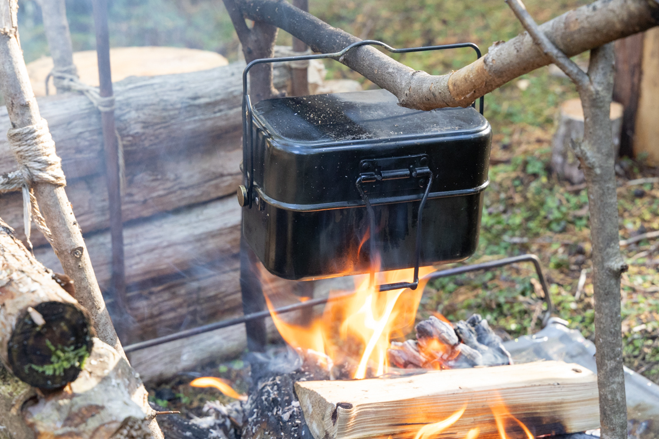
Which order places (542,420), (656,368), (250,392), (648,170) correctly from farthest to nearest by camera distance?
(648,170) → (656,368) → (250,392) → (542,420)

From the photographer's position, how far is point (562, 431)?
2.07 meters

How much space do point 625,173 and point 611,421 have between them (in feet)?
14.2

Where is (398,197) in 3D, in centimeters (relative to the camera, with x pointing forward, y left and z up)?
(152, -19, 6)

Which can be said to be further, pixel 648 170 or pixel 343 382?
pixel 648 170

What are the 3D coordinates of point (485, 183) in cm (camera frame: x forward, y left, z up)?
(166, -46, 11)

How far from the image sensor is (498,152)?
17.6 feet

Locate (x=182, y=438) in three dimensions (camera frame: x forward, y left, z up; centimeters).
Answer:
(231, 60, -90)

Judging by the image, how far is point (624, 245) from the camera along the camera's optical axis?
163 inches

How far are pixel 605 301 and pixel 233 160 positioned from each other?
2.41 metres

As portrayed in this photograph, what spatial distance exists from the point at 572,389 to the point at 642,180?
136 inches

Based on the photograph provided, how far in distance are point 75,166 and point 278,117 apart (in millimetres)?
1575

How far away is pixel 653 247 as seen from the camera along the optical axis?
4083 millimetres

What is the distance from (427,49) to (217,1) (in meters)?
7.97

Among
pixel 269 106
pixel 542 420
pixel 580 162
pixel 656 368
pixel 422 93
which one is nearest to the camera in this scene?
pixel 580 162

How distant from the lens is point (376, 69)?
1.64 meters

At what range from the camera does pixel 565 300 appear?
12.1ft

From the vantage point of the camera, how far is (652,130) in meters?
5.02

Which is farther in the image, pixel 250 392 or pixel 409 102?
pixel 250 392

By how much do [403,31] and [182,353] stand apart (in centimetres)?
535

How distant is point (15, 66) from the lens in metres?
1.54

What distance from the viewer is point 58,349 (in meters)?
1.15
